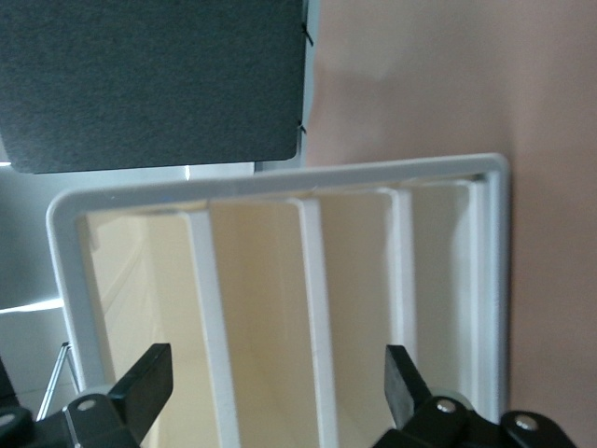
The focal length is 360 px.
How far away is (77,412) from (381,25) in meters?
0.436

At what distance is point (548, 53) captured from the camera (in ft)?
0.754

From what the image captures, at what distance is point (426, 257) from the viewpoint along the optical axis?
28.2 centimetres

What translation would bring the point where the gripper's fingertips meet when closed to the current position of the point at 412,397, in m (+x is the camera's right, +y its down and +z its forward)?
(0.046, -0.009, -0.050)

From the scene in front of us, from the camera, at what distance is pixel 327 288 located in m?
0.250

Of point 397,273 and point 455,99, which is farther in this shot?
point 455,99

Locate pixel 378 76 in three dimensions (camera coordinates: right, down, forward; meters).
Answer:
(0.089, -0.176, 0.418)

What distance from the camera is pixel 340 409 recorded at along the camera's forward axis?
27.6 cm

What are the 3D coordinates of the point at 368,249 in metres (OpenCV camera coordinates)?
(0.051, 0.016, 0.272)

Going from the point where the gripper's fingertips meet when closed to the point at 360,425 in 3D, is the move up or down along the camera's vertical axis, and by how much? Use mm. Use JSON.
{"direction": "down", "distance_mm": 95}

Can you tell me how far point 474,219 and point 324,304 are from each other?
0.133 m

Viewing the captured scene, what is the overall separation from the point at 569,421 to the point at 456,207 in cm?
16.2

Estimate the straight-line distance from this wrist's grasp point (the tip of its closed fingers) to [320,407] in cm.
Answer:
10.0

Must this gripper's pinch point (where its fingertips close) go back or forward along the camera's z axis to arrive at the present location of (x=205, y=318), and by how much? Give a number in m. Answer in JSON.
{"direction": "forward", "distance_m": 0.040}

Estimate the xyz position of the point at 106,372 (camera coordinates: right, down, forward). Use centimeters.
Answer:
(-10.5, 7.8, 19.4)

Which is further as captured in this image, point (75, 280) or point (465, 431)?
point (75, 280)

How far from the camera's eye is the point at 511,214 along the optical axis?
0.268 metres

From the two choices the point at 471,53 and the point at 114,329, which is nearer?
the point at 114,329

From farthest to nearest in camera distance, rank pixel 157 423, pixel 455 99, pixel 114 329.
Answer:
pixel 455 99 → pixel 157 423 → pixel 114 329

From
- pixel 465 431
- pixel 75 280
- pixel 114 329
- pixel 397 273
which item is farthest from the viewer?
pixel 397 273

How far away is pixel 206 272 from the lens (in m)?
0.201

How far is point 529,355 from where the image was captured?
265 millimetres

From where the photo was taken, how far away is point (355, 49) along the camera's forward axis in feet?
1.510

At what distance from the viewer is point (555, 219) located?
0.775ft

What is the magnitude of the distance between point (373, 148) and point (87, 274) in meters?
0.351

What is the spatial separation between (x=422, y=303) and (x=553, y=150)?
14.2 centimetres
